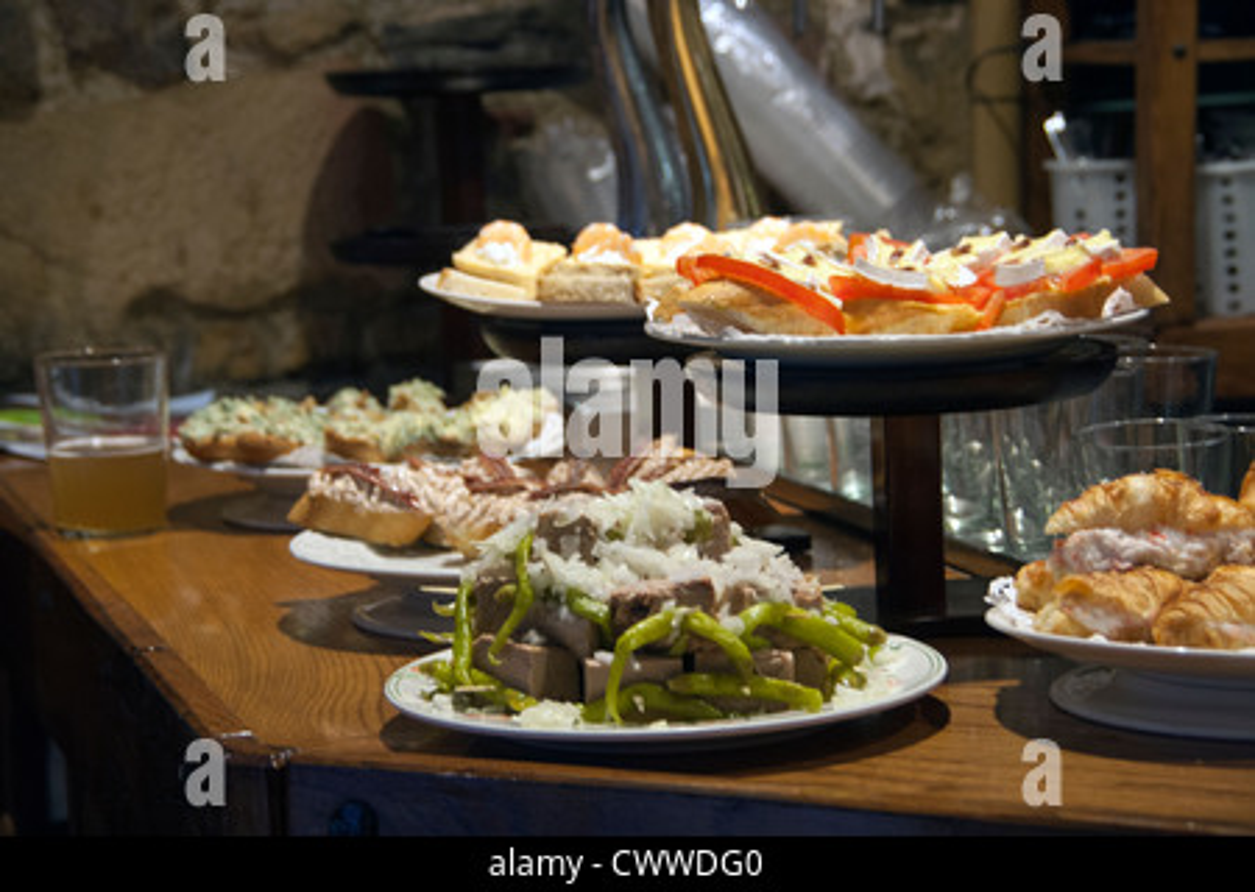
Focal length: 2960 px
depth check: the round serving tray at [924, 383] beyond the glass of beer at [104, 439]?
No
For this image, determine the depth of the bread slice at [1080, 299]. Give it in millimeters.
1505 millimeters
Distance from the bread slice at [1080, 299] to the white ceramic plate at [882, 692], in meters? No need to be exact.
0.25 meters
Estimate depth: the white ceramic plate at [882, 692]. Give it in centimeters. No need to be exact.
139 centimeters
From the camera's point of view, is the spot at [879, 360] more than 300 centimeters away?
No
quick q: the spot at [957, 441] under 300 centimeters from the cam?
Yes
